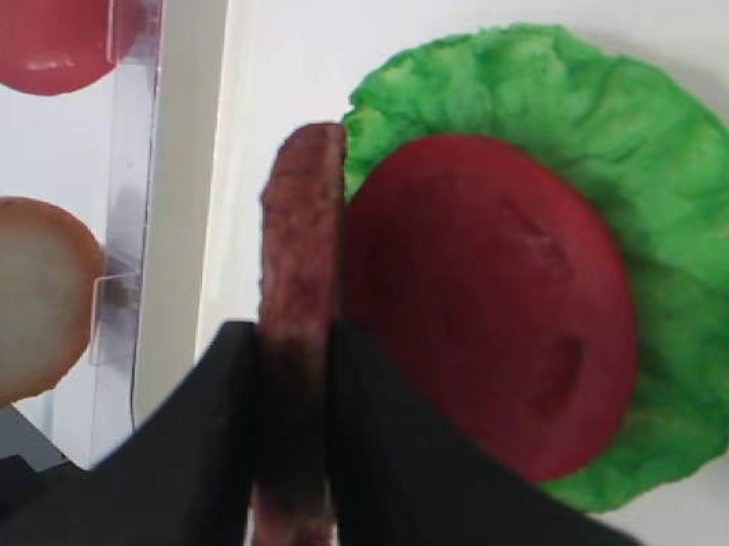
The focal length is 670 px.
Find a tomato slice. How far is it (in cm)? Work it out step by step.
Location: (482, 306)
Edge pixels: (377, 171), (623, 414)
Span in pixels = √((623 − 377)² + (414 − 171)²) = 346 px
Actual span ≈ 7.8 cm
Distance from the camera = focal length × actual span / span in pixels = 670 × 7.8 / 346 = 15.1 cm
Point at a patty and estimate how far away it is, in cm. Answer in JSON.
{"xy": [303, 235], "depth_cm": 11.1}
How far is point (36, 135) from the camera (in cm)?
37.7
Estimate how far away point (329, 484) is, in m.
0.111
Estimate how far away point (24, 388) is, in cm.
30.1
